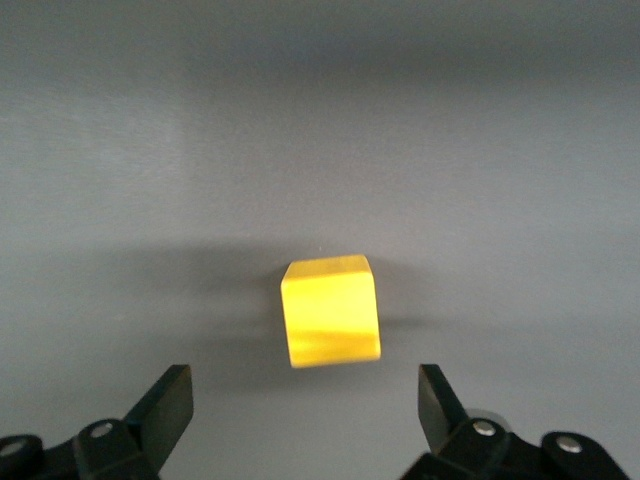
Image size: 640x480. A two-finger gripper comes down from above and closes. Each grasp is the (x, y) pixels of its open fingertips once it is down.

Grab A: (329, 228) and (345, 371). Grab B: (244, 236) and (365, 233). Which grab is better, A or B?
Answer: A

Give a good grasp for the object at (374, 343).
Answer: [[272, 309], [389, 297]]

